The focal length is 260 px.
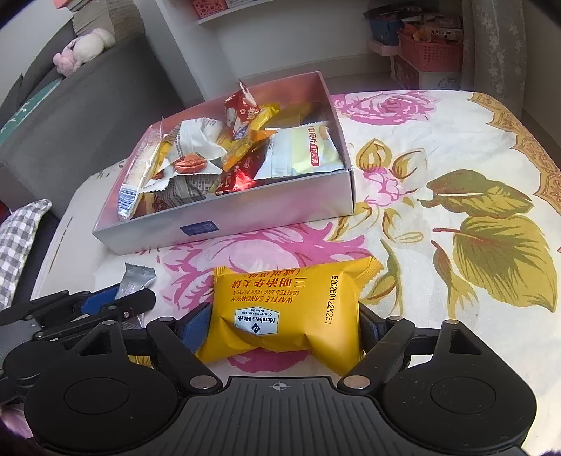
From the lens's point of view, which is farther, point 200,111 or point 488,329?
point 200,111

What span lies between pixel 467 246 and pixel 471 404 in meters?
0.155

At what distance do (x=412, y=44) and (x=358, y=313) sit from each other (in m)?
0.893

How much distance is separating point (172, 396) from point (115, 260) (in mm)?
260

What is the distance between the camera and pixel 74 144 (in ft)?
1.549

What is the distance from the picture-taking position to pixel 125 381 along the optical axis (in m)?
0.050

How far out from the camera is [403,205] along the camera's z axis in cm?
19.2

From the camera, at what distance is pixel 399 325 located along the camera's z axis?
0.285 feet

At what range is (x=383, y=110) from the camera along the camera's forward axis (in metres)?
0.267

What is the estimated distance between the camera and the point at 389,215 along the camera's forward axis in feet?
0.622

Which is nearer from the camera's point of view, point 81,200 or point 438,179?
point 438,179

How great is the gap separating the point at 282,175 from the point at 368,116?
0.166 meters

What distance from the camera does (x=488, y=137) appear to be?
0.205m

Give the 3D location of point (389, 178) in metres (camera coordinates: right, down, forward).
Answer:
(0.095, -0.057, 0.211)

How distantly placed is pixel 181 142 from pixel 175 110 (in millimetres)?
919

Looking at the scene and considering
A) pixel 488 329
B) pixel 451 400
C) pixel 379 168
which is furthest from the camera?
pixel 379 168

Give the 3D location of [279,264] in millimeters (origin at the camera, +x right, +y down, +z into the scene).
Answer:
(-1, 16, 192)

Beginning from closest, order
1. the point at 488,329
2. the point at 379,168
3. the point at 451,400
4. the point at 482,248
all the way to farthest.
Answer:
the point at 451,400 < the point at 488,329 < the point at 482,248 < the point at 379,168

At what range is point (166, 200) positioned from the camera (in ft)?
0.686

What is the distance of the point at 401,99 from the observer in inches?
10.68

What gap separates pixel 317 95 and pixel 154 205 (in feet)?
0.752

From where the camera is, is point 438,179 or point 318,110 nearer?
point 438,179

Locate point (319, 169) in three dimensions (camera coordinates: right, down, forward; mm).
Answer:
(27, -51, 176)
